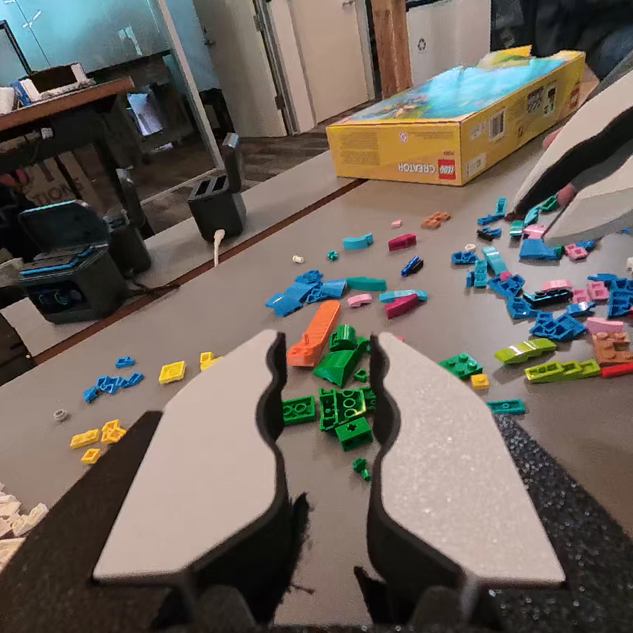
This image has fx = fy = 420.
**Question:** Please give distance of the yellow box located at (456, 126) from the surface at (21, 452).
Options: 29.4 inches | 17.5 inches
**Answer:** 17.5 inches

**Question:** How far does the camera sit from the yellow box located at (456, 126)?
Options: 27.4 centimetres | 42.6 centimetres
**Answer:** 42.6 centimetres

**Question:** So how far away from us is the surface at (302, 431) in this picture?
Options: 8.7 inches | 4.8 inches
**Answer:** 8.7 inches

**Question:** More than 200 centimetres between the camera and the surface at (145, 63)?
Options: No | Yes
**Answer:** Yes

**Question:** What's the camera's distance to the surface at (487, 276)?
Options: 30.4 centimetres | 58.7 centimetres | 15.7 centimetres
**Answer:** 30.4 centimetres

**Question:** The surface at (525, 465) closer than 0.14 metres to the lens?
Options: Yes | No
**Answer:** Yes

